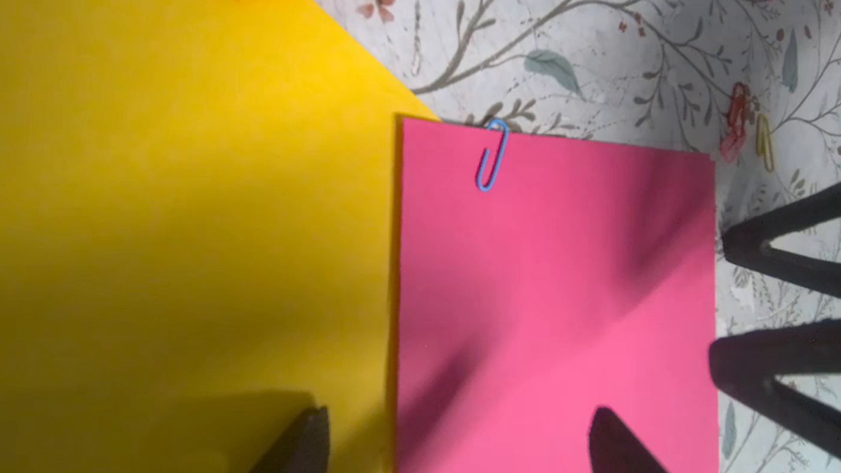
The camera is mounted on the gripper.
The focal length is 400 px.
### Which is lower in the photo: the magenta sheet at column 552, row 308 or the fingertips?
The fingertips

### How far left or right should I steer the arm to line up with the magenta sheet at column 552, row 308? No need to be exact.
Right: 0.03 metres

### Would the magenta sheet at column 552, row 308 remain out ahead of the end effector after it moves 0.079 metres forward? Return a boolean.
False

